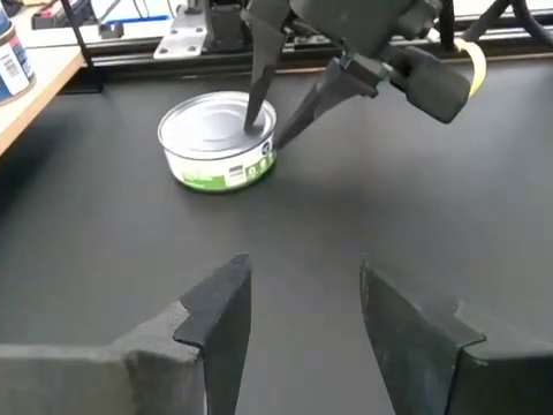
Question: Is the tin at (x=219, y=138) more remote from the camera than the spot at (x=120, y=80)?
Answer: no

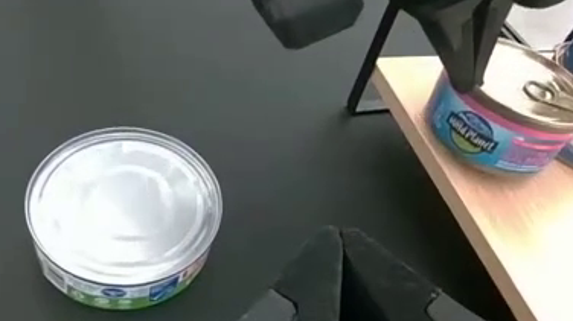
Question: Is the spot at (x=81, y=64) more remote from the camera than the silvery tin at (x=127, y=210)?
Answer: yes

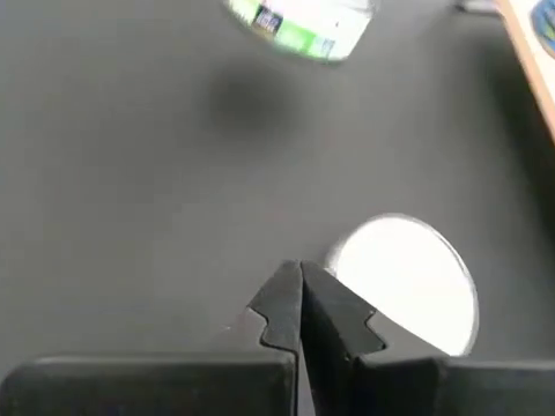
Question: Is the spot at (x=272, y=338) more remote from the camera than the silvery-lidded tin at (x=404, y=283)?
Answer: no

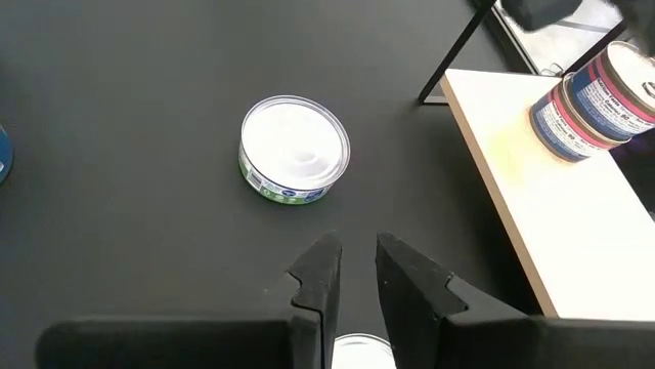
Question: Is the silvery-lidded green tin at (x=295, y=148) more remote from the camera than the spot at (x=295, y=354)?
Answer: yes

